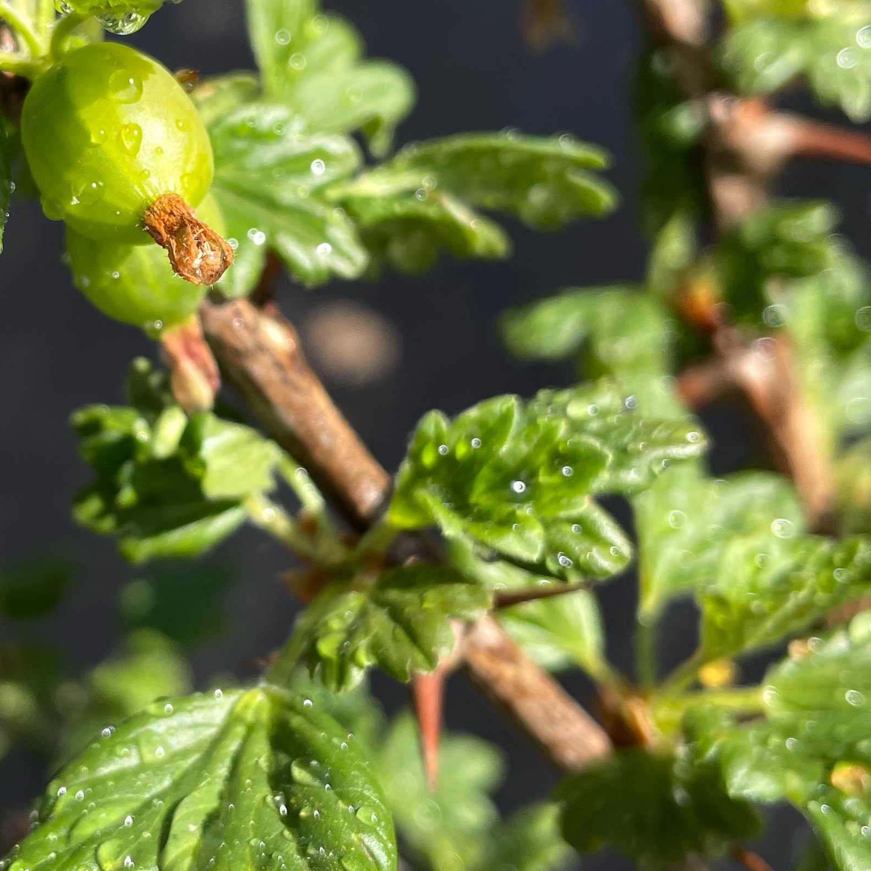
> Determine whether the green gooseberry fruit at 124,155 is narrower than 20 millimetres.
Yes.
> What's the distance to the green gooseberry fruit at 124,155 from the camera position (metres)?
0.108 metres.
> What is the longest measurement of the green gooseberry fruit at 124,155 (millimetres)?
14 millimetres.
